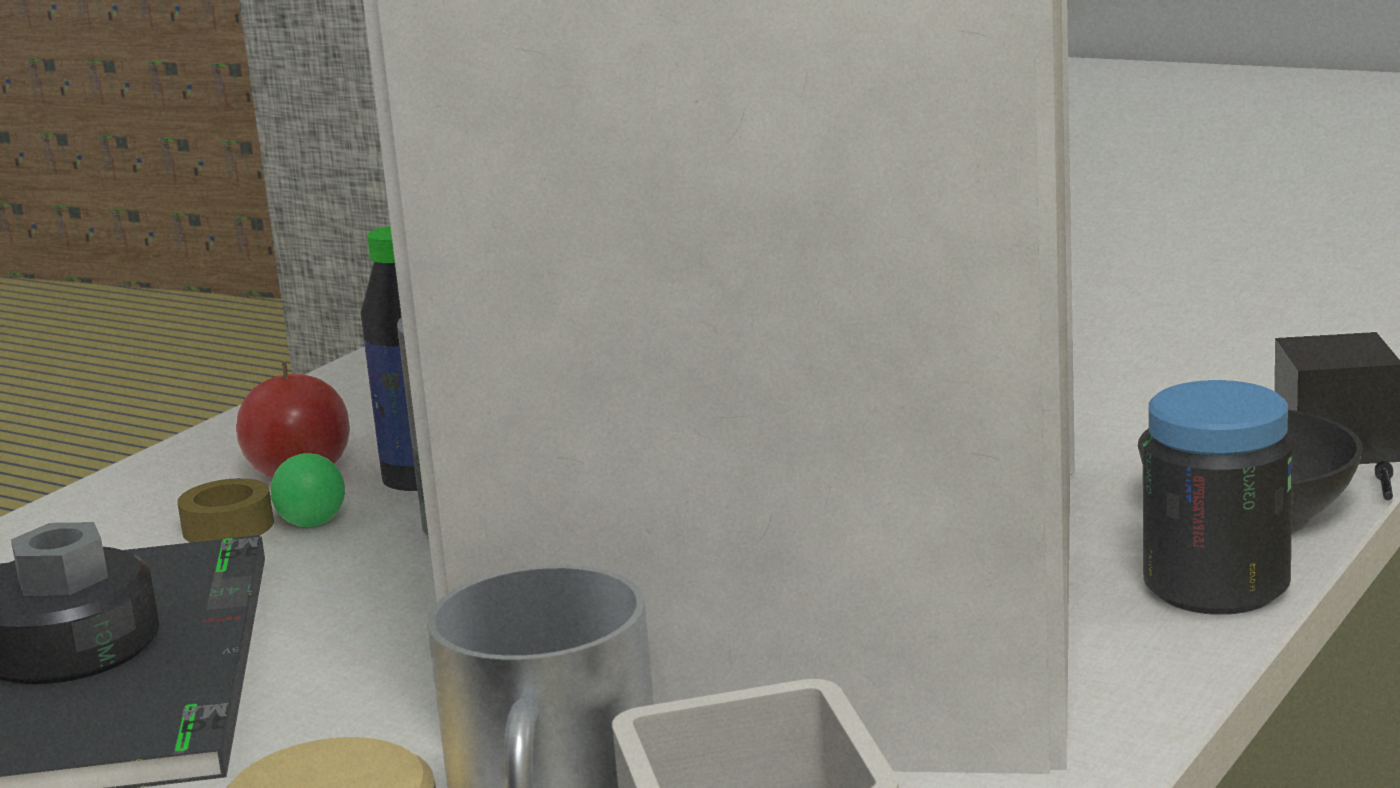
distance the nut located at (59, 559) to the can located at (76, 624):
3.2 cm.
the surface at (548, 719) depth (from camera):
80.7 cm.
range to the can located at (76, 624):
101.1 cm.
